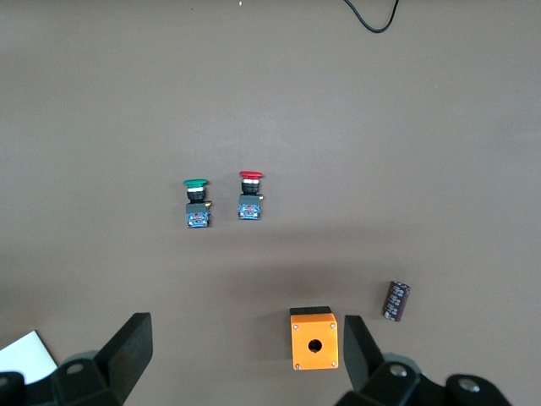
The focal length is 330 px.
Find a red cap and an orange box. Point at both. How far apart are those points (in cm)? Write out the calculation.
Red cap: pixel (247, 173), depth ≈ 53.7 cm
Orange box: pixel (314, 326), depth ≈ 51.7 cm
Offset in the image plane ≈ 26.6 cm
Depth offset = 53.7 - 51.7 = 2.0 cm
Total distance = √(offset in the image plane² + depth offset²) = √(26.6² + 2.0²) = 26.7 cm
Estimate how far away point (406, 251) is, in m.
0.565
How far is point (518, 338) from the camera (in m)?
0.577
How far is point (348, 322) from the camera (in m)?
0.142
